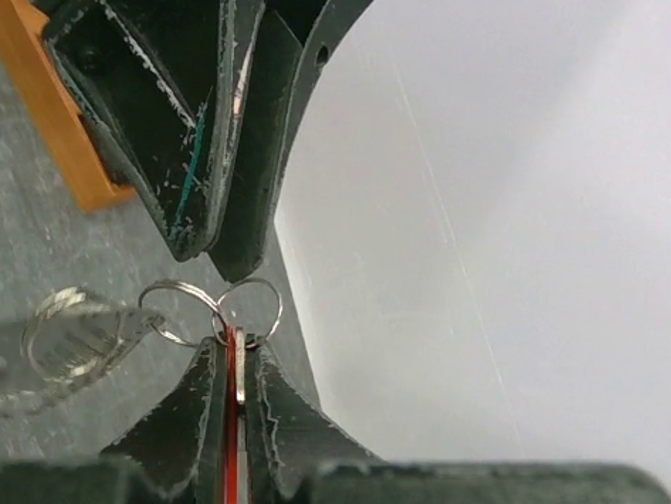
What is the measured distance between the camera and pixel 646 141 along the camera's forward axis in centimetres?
74.4

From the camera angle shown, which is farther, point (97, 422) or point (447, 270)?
point (447, 270)

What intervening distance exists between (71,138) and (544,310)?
1.862 feet

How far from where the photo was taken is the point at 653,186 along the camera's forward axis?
2.412 ft

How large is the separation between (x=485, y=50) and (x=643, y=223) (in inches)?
11.33

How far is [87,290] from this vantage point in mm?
553

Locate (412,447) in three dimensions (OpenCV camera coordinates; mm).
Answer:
(98, 258, 817)

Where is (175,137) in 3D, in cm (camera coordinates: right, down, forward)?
(-4.6, -3.2, 17.1)

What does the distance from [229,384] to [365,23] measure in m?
0.881

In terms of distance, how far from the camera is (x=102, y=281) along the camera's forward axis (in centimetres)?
58.1

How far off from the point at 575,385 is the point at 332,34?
0.642m

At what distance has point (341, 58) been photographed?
929 millimetres

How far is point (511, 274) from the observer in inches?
31.09

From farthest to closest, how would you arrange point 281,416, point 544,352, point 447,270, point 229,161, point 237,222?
point 447,270
point 544,352
point 237,222
point 229,161
point 281,416

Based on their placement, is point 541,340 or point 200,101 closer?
point 200,101

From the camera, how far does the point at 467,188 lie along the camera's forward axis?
0.825 m

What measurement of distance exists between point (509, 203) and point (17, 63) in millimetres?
584

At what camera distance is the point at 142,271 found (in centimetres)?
63.5

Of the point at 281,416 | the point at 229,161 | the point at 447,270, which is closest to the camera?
the point at 281,416

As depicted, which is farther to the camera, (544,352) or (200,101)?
(544,352)

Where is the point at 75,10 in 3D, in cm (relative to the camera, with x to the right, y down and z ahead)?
(-7.6, -7.1, 17.2)

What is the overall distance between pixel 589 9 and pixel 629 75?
0.096 meters

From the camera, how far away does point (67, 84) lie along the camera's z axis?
172 mm
